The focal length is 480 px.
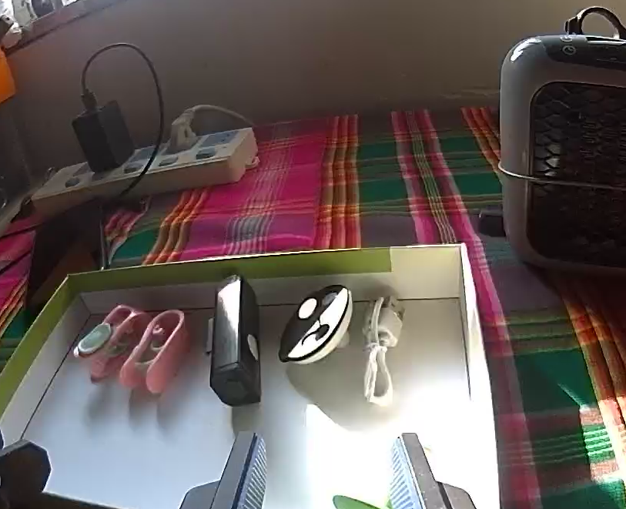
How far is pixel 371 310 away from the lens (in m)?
0.235

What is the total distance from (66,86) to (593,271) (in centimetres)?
63.1

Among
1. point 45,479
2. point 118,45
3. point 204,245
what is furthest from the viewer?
point 118,45

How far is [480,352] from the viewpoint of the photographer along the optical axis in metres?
0.171

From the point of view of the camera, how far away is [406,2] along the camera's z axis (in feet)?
1.526

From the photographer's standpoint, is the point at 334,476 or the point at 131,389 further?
the point at 131,389

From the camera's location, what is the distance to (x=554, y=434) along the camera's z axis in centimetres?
17.2

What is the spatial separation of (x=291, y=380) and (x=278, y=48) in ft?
1.380

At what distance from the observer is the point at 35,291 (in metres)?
0.327

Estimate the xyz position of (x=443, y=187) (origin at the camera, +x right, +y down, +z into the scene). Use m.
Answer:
(0.099, -0.053, 0.355)

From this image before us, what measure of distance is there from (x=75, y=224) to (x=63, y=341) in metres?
0.177

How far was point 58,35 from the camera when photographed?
0.518 metres

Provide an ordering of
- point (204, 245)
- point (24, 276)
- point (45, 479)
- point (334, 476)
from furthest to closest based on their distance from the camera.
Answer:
point (24, 276)
point (204, 245)
point (334, 476)
point (45, 479)

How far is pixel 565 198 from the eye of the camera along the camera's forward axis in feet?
0.718

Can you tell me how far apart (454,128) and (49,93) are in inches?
20.55

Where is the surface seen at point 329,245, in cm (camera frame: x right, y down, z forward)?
(1.1, -0.6, 31.2)

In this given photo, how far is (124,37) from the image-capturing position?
51.8cm

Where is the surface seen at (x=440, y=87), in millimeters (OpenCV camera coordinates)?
(145, -198, 515)

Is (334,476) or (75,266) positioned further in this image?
(75,266)

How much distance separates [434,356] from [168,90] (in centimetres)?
48.5

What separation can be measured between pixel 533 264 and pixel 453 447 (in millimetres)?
129

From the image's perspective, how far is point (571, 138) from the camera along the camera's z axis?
0.202 meters

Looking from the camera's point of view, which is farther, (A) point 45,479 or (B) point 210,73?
(B) point 210,73
